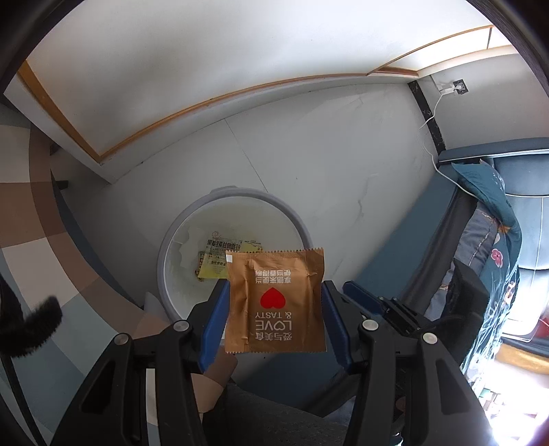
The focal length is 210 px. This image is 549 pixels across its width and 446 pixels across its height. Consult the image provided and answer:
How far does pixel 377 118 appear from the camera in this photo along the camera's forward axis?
0.676m

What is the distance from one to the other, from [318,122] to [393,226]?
460 millimetres

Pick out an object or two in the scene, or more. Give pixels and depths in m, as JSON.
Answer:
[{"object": "brown packet", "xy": [275, 302], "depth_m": 0.112}]

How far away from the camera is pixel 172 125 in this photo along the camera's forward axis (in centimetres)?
29.5

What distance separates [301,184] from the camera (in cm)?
52.3

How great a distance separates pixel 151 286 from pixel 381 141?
87.1 centimetres

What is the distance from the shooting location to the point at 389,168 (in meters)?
0.695

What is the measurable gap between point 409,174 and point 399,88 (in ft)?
1.743

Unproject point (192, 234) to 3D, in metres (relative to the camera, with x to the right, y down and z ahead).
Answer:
(-0.153, 0.001, 0.380)

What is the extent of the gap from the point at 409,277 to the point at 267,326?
1.588 ft

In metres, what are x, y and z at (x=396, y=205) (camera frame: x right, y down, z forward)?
(0.476, -0.111, 0.714)

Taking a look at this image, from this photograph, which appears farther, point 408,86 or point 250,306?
point 408,86

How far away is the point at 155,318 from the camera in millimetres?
164

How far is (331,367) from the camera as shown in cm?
34.1

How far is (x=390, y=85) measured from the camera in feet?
2.470

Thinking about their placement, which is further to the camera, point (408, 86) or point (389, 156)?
point (408, 86)

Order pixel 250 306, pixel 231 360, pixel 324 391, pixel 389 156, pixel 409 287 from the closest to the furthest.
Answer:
pixel 250 306 < pixel 231 360 < pixel 324 391 < pixel 409 287 < pixel 389 156

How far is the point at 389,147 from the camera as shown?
702mm
